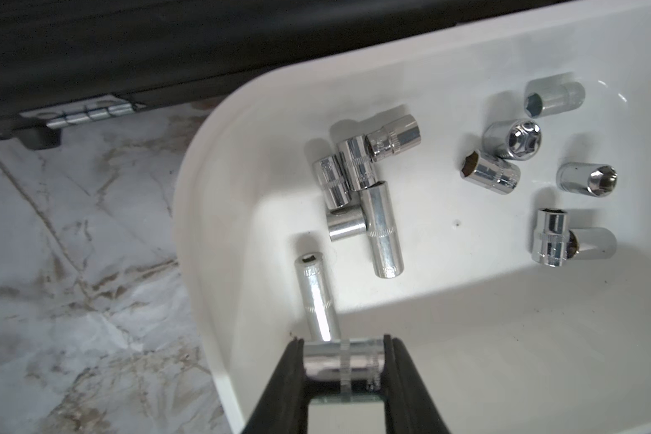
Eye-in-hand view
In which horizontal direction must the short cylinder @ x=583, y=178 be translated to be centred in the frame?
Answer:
left
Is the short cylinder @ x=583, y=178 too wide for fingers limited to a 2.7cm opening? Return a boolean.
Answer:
false
